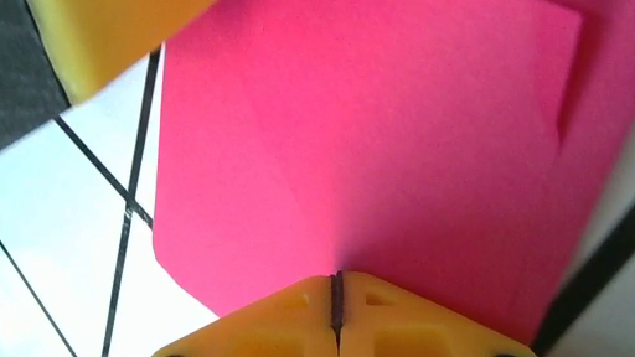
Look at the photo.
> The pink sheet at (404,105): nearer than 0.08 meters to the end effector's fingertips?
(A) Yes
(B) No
(A)
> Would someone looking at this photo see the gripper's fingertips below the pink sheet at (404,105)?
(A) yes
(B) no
(A)
